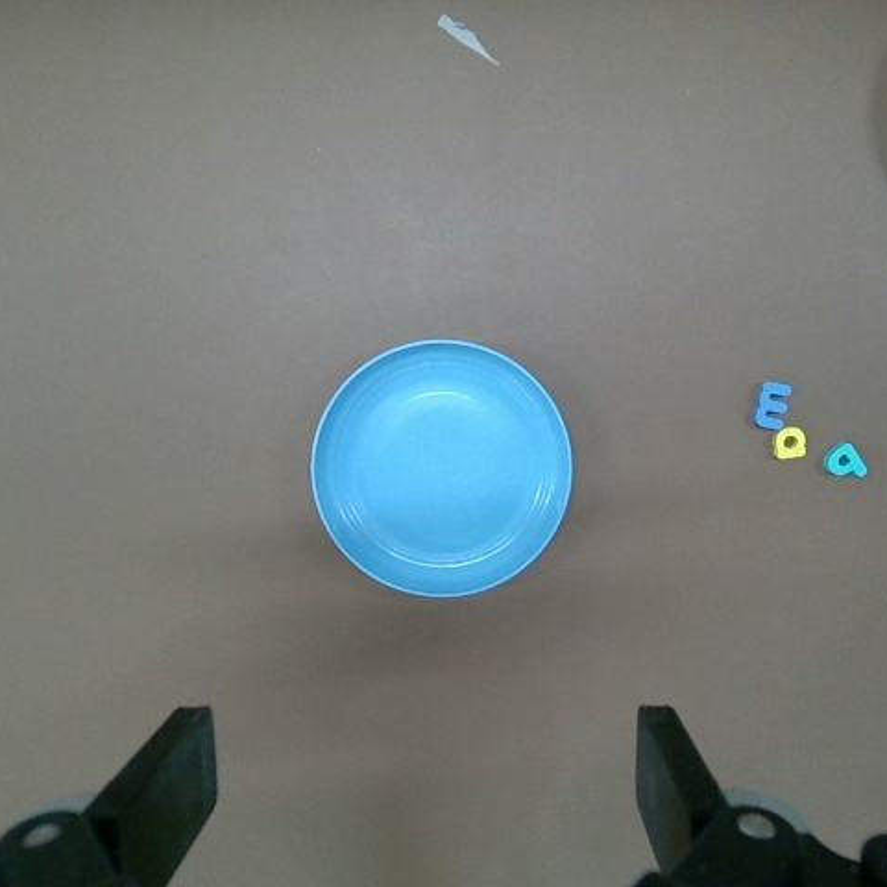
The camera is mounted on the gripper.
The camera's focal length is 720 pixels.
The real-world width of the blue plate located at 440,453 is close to 196 millimeters.
